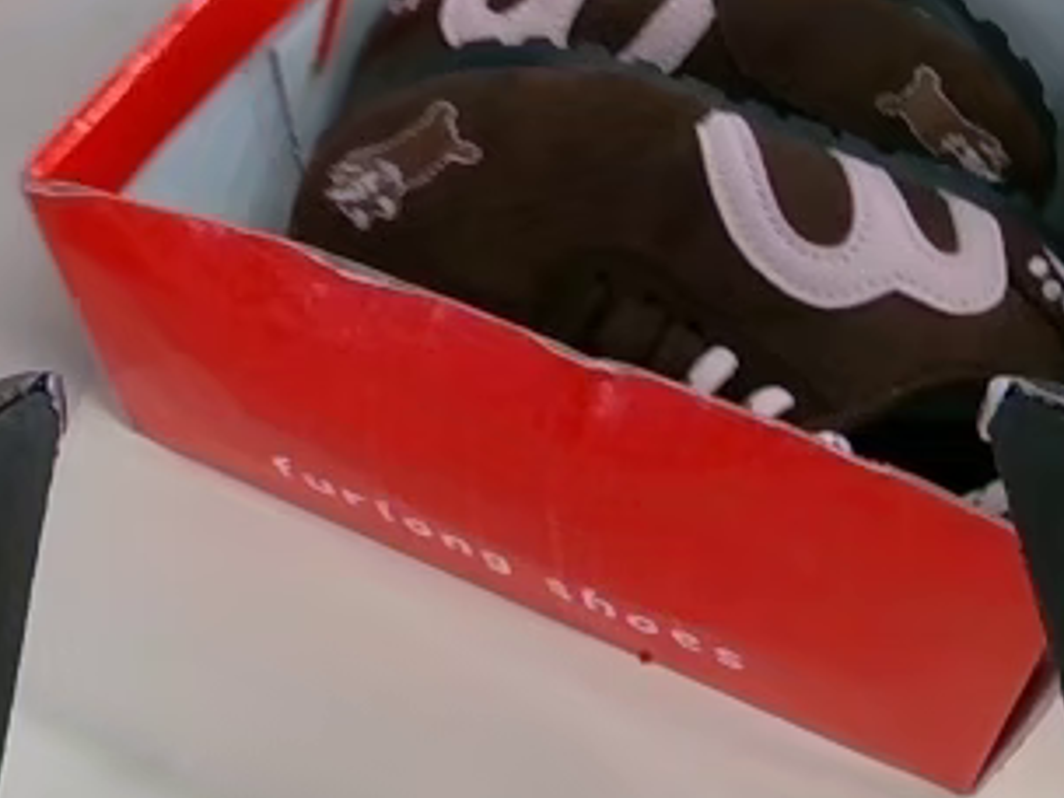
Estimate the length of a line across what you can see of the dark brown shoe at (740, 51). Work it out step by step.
True size ~ 13.8 cm
Edges: (394, 0), (1042, 97)
Size in the image = sqrt((1042 - 394)**2 + (97 - 0)**2) = 655 px
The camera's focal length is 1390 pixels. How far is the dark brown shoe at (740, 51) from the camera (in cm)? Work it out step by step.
Distance from the camera = focal length * true size / size in the image = 1390 * 13.8 / 655 = 29.3 cm
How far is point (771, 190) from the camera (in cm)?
24.3
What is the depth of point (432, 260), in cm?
25.2
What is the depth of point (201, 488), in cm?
30.4
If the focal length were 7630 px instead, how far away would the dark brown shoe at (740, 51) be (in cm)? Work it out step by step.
Distance from the camera = focal length * true size / size in the image = 7630 * 13.8 / 655 = 160.8 cm
